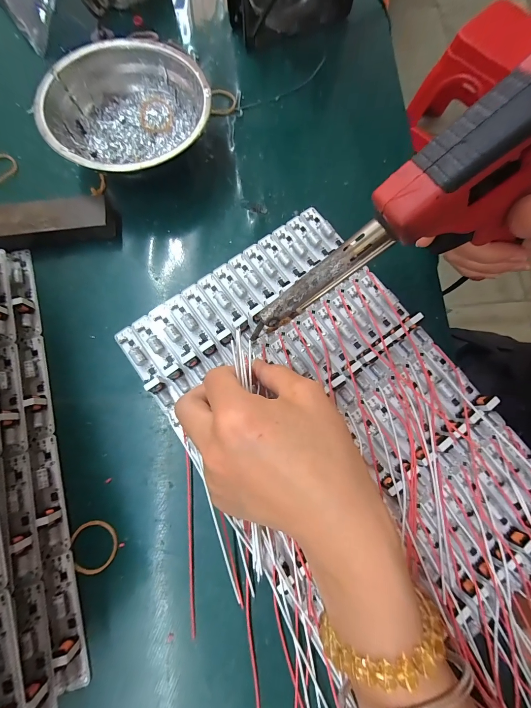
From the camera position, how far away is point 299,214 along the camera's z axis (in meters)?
0.238

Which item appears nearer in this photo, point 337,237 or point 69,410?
point 69,410

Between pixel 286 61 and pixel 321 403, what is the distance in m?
0.343

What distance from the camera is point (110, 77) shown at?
24.0 cm

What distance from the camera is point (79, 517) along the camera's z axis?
18.8cm

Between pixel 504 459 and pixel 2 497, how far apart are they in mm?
326

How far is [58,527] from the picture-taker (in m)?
0.182

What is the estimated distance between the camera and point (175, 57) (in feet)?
0.751

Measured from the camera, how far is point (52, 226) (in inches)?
8.38

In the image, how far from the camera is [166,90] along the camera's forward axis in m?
0.246

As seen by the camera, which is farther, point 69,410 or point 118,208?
point 118,208

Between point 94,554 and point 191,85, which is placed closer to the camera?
point 94,554

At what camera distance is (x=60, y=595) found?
17.2cm

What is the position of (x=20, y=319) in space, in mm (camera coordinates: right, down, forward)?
(-183, -26, 208)

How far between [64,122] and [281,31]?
22.9 centimetres

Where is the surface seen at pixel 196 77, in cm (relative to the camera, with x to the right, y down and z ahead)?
(-5.5, -22.1, 22.3)

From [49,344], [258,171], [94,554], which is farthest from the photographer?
[258,171]

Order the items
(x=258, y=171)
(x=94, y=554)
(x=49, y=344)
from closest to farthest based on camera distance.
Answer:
(x=94, y=554) < (x=49, y=344) < (x=258, y=171)

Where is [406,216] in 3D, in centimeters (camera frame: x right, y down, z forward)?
(6.6, -6.5, 13.1)

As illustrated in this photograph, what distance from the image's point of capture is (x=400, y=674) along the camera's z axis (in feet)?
0.358

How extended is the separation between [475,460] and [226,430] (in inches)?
7.35

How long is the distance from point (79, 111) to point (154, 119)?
0.063m

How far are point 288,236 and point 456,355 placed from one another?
26.0 cm
